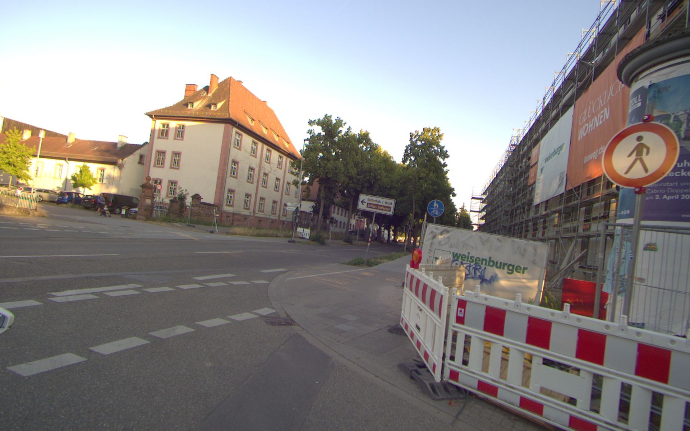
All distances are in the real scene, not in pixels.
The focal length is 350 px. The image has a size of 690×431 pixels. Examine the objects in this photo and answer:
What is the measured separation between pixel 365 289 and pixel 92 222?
1913 centimetres

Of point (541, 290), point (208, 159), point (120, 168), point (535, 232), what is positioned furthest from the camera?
point (120, 168)

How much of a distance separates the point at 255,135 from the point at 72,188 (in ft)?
80.8

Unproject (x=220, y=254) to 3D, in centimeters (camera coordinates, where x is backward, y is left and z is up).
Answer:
(-1333, 474, -105)

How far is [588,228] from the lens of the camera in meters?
22.9

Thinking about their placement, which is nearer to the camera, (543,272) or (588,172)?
(543,272)

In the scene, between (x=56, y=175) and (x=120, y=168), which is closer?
(x=120, y=168)

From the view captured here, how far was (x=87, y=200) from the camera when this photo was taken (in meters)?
36.6

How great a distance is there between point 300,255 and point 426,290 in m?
13.4

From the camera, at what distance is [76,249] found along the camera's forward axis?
32.4 feet

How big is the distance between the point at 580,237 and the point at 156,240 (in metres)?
24.3

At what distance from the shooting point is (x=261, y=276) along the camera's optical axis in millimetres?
9661

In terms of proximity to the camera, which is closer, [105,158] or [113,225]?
[113,225]

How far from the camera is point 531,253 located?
30.1 ft

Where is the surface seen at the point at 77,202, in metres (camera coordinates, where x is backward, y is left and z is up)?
(-39.12, 29.75, 2.44)

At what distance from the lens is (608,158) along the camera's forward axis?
3.48 metres

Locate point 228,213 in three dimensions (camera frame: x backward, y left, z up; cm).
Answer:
(-4163, 1383, 135)

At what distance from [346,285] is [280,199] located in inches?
1799

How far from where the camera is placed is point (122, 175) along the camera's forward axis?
1728 inches

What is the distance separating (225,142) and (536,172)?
3245cm

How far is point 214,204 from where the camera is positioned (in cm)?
3857

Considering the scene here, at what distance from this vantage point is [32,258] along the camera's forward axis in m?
7.52

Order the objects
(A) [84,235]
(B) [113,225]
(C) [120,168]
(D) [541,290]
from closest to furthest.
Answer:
(D) [541,290] < (A) [84,235] < (B) [113,225] < (C) [120,168]
